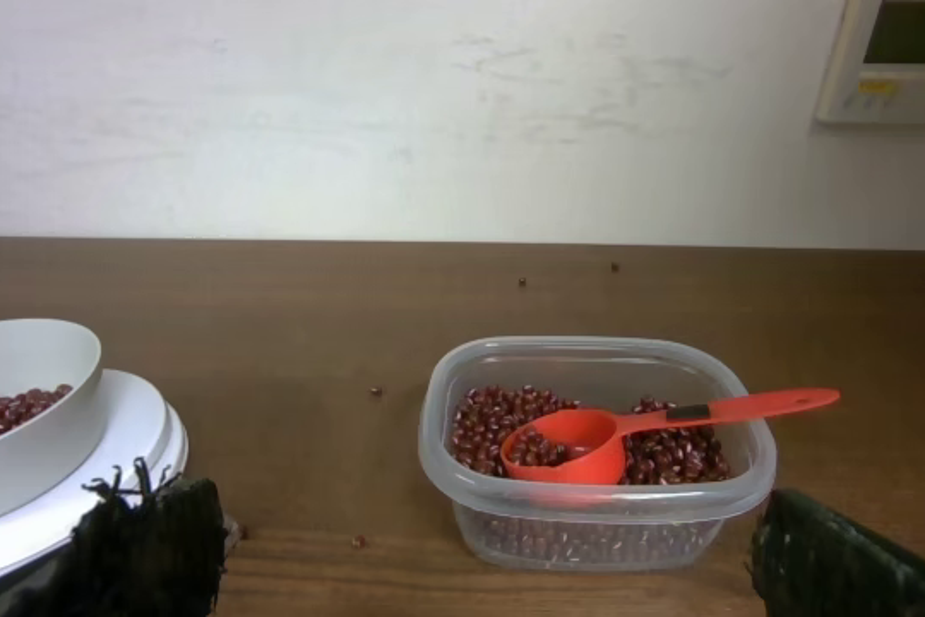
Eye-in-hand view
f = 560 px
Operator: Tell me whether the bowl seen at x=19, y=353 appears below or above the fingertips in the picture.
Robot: above
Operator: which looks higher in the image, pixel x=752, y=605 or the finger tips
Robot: the finger tips
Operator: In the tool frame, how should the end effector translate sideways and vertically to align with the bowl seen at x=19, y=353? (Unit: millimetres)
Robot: 264 millimetres to the left and 78 millimetres down
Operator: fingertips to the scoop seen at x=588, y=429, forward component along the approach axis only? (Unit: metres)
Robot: around 0.158 metres
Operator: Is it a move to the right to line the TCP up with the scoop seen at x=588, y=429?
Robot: yes
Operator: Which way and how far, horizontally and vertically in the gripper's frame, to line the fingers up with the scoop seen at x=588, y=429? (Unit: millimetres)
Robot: 45 millimetres to the right and 101 millimetres down
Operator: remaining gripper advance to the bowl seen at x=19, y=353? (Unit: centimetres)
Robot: around 19.1 centimetres
